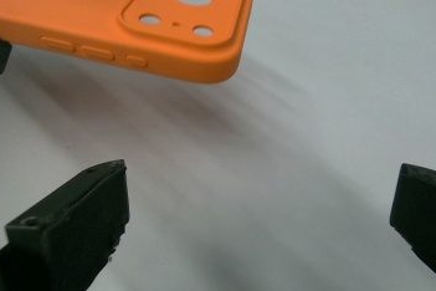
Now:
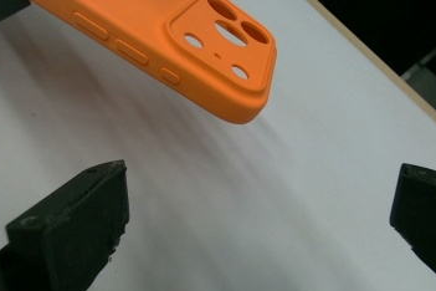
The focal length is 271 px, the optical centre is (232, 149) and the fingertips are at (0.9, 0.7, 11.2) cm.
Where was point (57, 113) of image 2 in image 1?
[88, 133]
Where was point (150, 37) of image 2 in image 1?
[108, 33]
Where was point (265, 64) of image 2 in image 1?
[233, 12]
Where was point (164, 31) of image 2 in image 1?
[118, 22]
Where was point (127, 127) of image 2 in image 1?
[148, 125]
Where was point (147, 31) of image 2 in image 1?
[103, 29]
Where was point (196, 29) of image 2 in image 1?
[153, 7]
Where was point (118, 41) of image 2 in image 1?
[83, 48]
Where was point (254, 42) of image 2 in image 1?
out of view
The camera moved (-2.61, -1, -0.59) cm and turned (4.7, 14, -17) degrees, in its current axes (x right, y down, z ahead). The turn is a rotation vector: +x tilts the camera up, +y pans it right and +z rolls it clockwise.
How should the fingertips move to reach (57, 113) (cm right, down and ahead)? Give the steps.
Match in image 1: (88, 133)
Lens distortion: small
Without the rotation = (88, 133) rotated by (-4.7, -14, 17) degrees = (2, 95)
Disparity in x = 2 - 57 = -55 px
Pixels from centre = 2 - 232 = -230 px
Depth = (focal length * move right - pixels from centre * move ahead) / disparity = (271 * (-2.61) - (-230) * (-0.59)) / (-55) = (-707.31 - 135.7) / (-55) = -843.01 / (-55) = 15.3 cm
Right of the camera = (x - centre x) * depth / focal length = (57 - 232) * 15.3 / 271 = -9.9 cm
Down from the camera = (y - centre y) * depth / focal length = (113 - 149) * 15.3 / 271 = -2.0 cm
Offset = (right, down, depth) - fingertips = (-9.9, -2.0, 15.3) - (0.9, 0.7, 11.2) = (-10.8, -2.7, 4.1) cm
Is that point where the fingertips would close? no
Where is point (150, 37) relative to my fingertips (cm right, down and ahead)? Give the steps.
Match in image 1: (108, 33)
Lens distortion: small
Without the rotation = (108, 33) rotated by (-4.7, -14, 17) degrees = (67, 0)
Disparity in x = 67 - 150 = -83 px
Pixels from centre = 67 - 232 = -165 px
Depth = (focal length * move right - pixels from centre * move ahead) / disparity = (271 * (-2.61) - (-165) * (-0.59)) / (-83) = (-707.31 - 97.35) / (-83) = -804.66 / (-83) = 9.7 cm
Right of the camera = (x - centre x) * depth / focal length = (150 - 232) * 9.7 / 271 = -2.9 cm
Down from the camera = (y - centre y) * depth / focal length = (37 - 149) * 9.7 / 271 = -4.0 cm
Offset = (right, down, depth) - fingertips = (-2.9, -4.0, 9.7) - (0.9, 0.7, 11.2) = (-3.8, -4.7, -1.5) cm
Is that point where the fingertips would close? no
